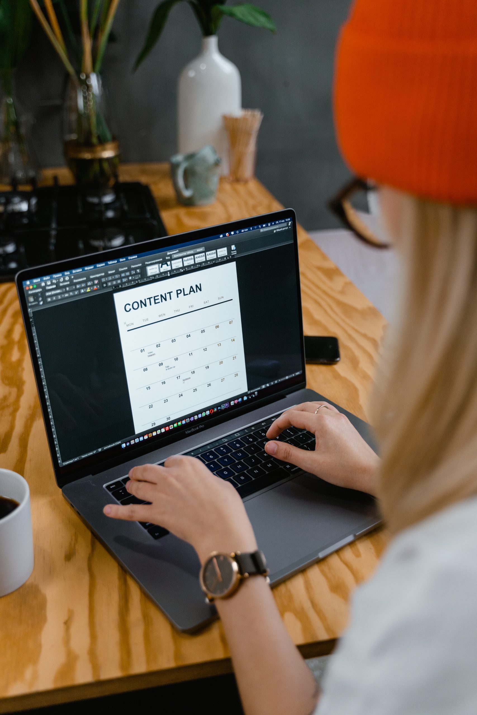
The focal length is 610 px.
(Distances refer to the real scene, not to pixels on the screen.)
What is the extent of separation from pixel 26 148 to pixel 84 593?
1.38 m

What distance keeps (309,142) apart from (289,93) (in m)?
0.18

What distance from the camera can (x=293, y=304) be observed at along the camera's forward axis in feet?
2.79

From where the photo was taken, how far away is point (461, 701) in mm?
372

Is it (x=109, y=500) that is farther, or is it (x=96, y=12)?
(x=96, y=12)

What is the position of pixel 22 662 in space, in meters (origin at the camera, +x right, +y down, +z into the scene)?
(-0.19, 0.27, 0.54)

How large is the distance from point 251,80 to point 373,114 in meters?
1.71

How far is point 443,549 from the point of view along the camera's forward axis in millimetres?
369

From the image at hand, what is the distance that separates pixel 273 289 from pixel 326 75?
1474 mm

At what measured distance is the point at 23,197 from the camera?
1484mm

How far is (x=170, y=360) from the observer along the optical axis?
0.74 m

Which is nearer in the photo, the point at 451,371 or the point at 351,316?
the point at 451,371

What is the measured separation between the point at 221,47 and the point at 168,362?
1.52 meters

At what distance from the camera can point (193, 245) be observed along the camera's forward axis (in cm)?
73

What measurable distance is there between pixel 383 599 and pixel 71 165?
1.46 meters

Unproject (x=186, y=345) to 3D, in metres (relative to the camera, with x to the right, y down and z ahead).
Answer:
(-0.06, -0.02, 0.75)

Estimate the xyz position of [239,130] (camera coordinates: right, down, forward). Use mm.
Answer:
(4, -637, 1697)

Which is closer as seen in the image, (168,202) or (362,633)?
(362,633)

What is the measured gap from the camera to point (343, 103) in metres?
0.45

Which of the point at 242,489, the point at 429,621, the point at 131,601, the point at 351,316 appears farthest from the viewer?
the point at 351,316

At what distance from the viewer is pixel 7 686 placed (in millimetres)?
519

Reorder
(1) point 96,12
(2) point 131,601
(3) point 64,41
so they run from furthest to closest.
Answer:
(3) point 64,41 > (1) point 96,12 > (2) point 131,601

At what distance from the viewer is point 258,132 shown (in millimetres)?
2088
